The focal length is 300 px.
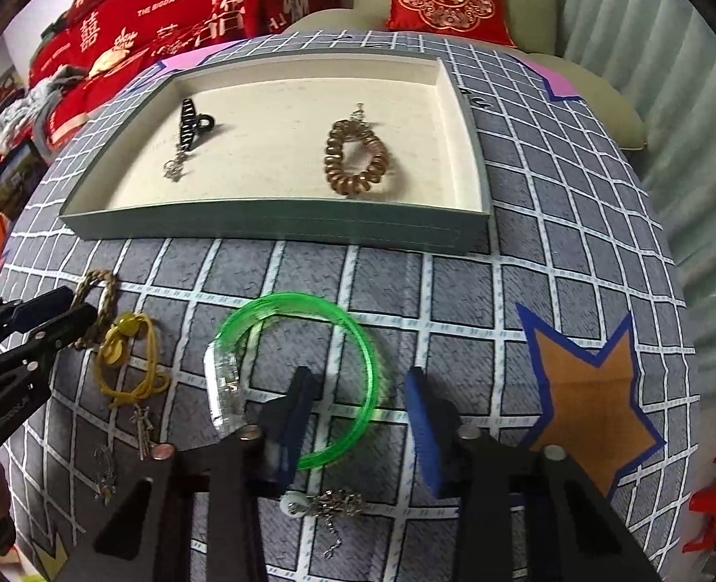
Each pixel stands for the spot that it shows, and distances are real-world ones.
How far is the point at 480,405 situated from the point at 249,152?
0.700 feet

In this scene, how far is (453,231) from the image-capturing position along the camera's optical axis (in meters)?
0.134

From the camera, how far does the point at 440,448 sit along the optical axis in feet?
0.237

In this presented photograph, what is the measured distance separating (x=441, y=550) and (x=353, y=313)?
122 millimetres

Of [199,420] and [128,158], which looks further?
[128,158]

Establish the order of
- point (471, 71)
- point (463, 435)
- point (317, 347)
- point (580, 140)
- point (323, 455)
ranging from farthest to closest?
point (471, 71)
point (580, 140)
point (317, 347)
point (323, 455)
point (463, 435)

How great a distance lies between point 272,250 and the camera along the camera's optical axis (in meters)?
0.155

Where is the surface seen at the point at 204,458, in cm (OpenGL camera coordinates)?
(-4.3, -4.6, -6.6)

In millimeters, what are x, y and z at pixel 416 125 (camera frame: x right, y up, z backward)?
(45, 128, -203)

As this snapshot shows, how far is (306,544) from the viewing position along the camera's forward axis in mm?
94

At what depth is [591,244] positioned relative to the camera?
0.163m

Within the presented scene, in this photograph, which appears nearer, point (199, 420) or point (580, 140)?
point (199, 420)

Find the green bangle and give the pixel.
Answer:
[292, 301]

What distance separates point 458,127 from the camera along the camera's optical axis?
0.173 metres

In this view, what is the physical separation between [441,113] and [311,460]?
257mm

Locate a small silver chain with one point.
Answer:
(331, 502)

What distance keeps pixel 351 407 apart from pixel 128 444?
0.124 metres

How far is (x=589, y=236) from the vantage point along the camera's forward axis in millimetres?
166

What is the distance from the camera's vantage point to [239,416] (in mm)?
116
